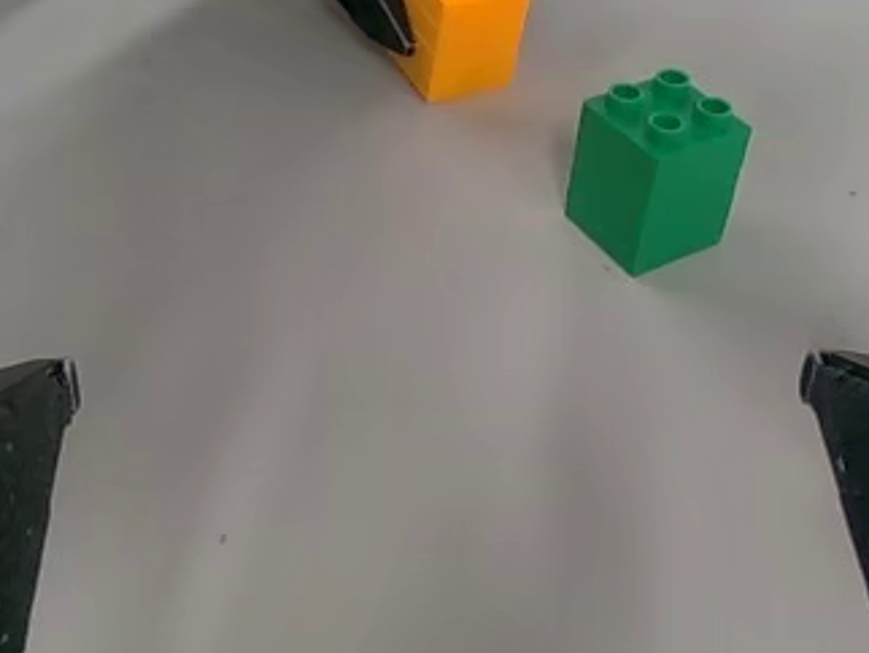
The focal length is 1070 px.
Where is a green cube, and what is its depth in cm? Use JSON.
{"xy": [659, 155], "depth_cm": 25.8}
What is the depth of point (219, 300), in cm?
26.9
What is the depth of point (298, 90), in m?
0.343
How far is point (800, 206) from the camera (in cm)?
30.2
